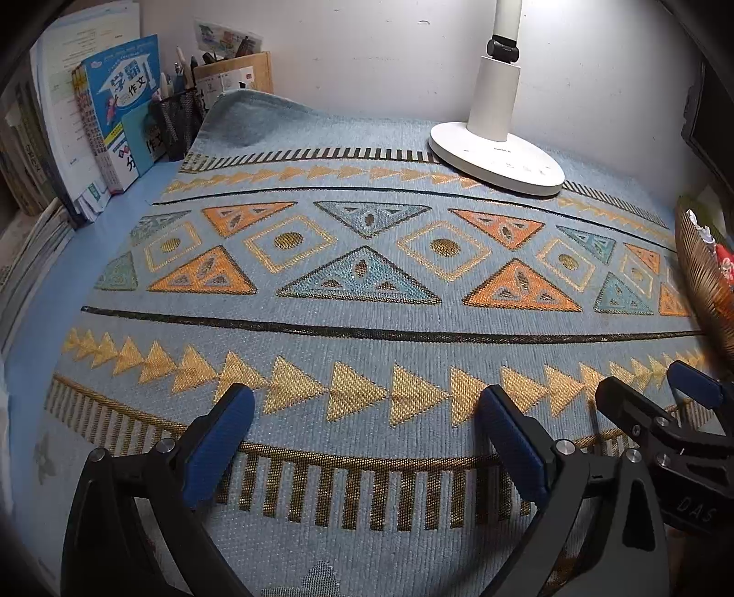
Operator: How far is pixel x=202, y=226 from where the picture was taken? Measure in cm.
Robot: 18.4 centimetres
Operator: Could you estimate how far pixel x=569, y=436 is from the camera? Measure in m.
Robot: 0.096 metres
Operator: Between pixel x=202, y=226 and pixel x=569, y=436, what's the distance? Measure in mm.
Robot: 267 millimetres
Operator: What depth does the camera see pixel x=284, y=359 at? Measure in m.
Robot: 0.123 metres
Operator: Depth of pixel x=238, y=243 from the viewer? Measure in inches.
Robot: 6.7 inches
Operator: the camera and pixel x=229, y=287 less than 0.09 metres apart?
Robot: Nope
